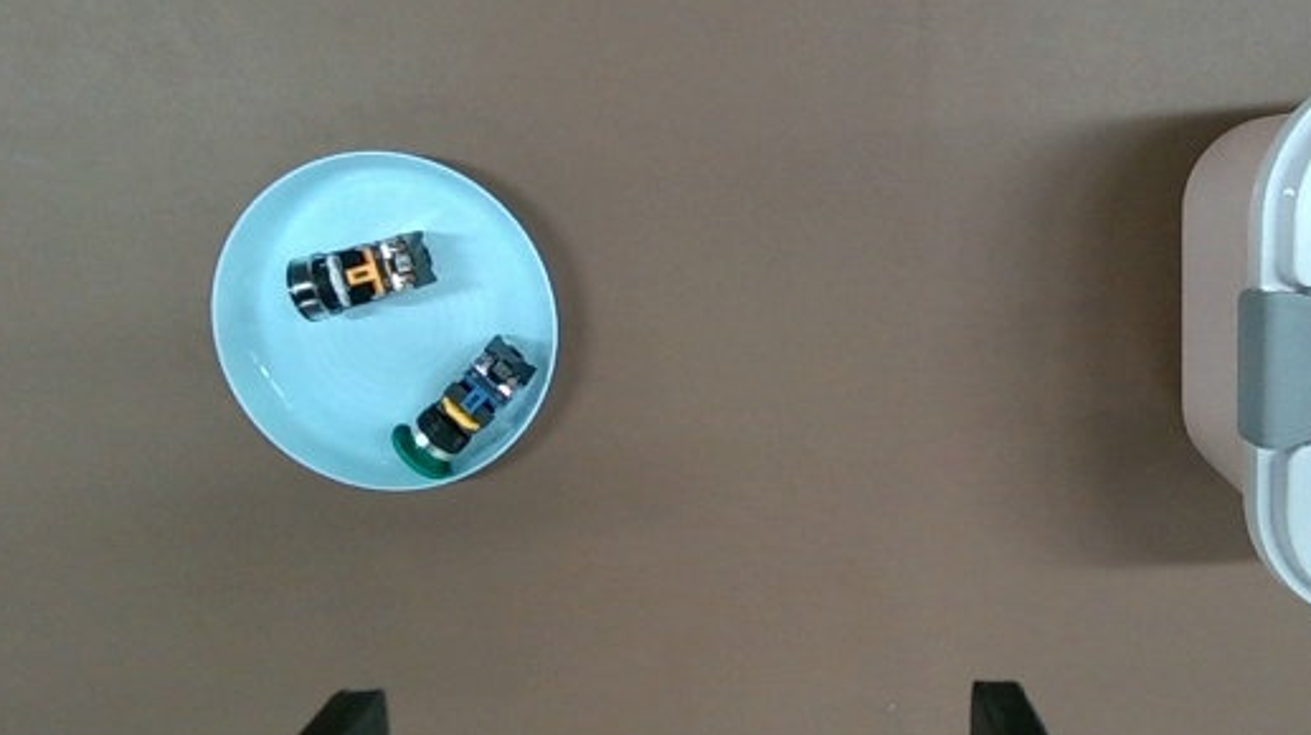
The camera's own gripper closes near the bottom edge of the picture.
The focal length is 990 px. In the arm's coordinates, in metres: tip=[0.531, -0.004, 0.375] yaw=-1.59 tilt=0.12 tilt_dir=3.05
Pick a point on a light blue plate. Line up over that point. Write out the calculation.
Light blue plate: pixel (325, 386)
Spot straight below the gripper: (735, 304)
Gap right in the picture ~ -0.228 m
Gap up in the picture ~ -0.041 m
Picture right, in the arm's axes = (cos(yaw), sin(yaw)) = (cos(-1.59), sin(-1.59)) = (-0.019, -1.000)
Picture up, in the arm's axes = (-sin(yaw), cos(yaw)) = (1.000, -0.019)
Move = gap right * picture right + gap up * picture up = -0.228 * (-0.019, -1.000) + (-0.041) * (1.000, -0.019) = (-0.037, 0.229) m
New position = tip + move = (0.531, -0.004) + (-0.037, 0.229) = (0.494, 0.225) m
Length of the move = sqrt((-0.037)**2 + 0.229**2) = 0.232 m
Lined up before moving (within 0.02 m)? 0.232 >= 0.02, so no
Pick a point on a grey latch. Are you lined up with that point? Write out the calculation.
Grey latch: pixel (1284, 328)
Spot straight below the gripper: (735, 304)
Gap right in the picture ~ 0.220 m
Gap up in the picture ~ 0.014 m (measured parallel to the ground, though from here the point appears below the landing spot)
Picture right, in the arm's axes = (cos(yaw), sin(yaw)) = (cos(-1.59), sin(-1.59)) = (-0.019, -1.000)
Picture up, in the arm's axes = (-sin(yaw), cos(yaw)) = (1.000, -0.019)
Move = gap right * picture right + gap up * picture up = 0.220 * (-0.019, -1.000) + 0.014 * (1.000, -0.019) = (0.010, -0.220) m
New position = tip + move = (0.531, -0.004) + (0.010, -0.220) = (0.541, -0.224) m
Length of the move = sqrt(0.010**2 + (-0.220)**2) = 0.220 m
Lined up (within 0.02 m)? 0.220 >= 0.02, so no
